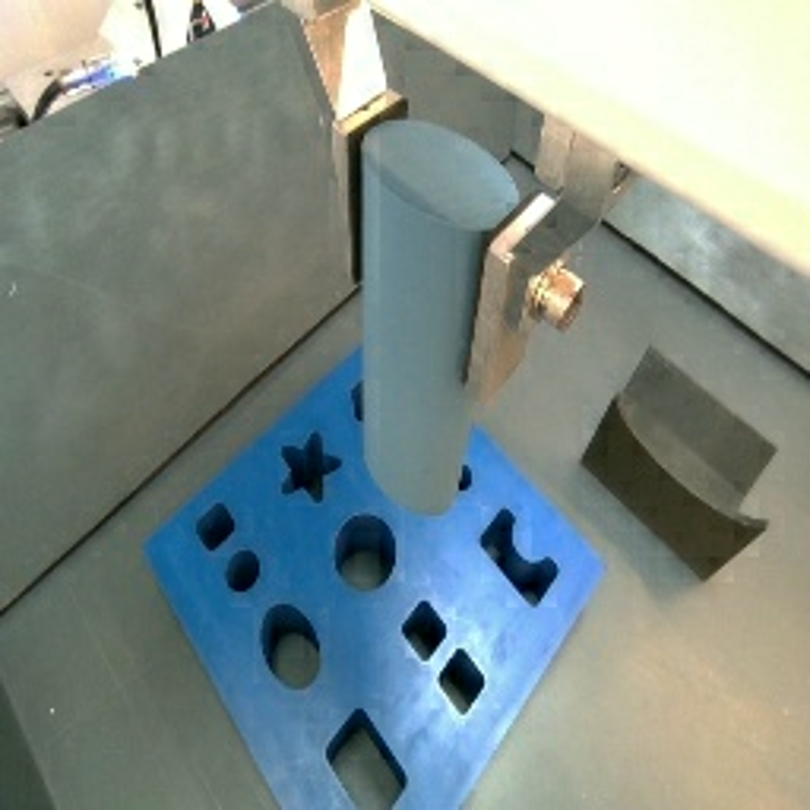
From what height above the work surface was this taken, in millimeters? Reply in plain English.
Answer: It's 368 mm up.
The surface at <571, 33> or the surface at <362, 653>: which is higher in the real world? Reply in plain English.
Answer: It's the surface at <571, 33>.
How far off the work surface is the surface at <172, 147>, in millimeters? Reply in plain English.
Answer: It's 128 mm up.
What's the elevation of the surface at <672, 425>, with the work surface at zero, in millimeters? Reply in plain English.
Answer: It's 21 mm up.
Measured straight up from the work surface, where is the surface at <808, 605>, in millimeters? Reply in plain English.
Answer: It's 0 mm up.
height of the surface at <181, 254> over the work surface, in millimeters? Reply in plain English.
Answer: Its height is 83 mm.
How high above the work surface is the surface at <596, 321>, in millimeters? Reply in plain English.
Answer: It's 0 mm up.
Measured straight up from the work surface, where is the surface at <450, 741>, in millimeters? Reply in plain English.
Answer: It's 49 mm up.
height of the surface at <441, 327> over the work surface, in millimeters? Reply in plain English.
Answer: It's 265 mm up.
